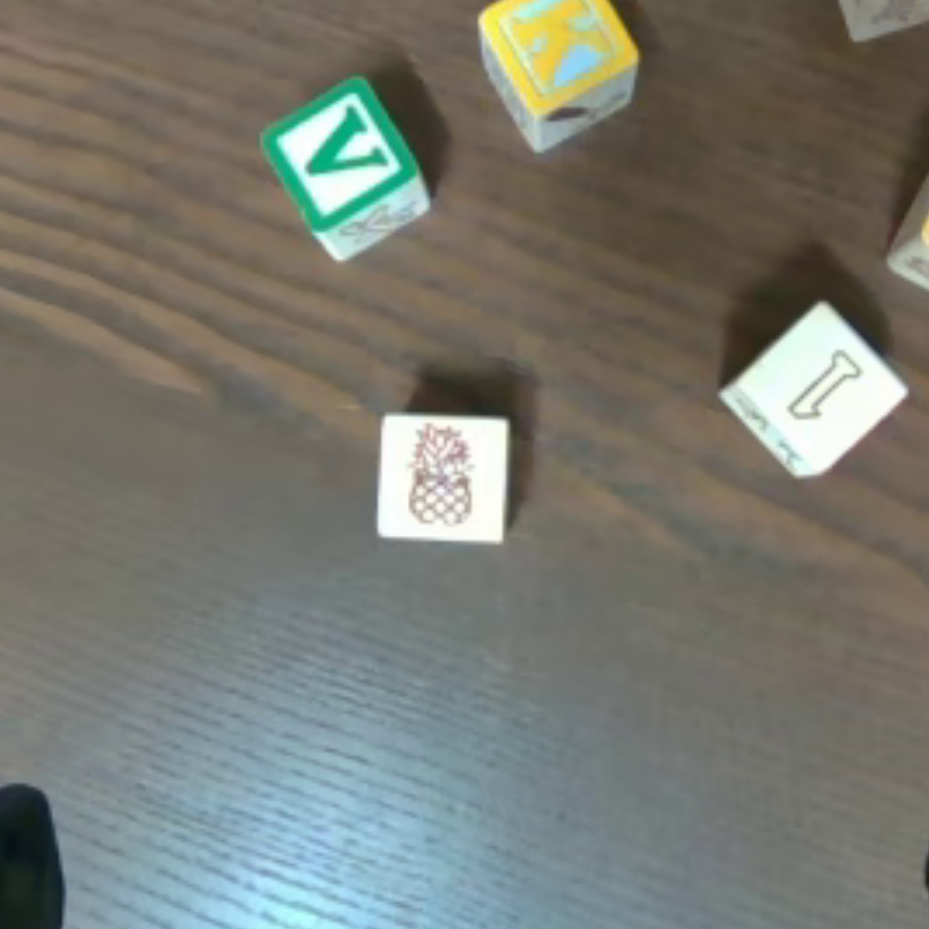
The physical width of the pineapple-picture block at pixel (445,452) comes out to 3.1 cm.
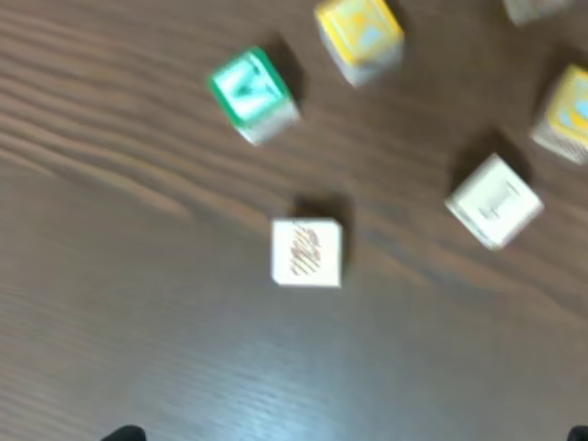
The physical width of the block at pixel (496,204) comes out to 3.2 cm.
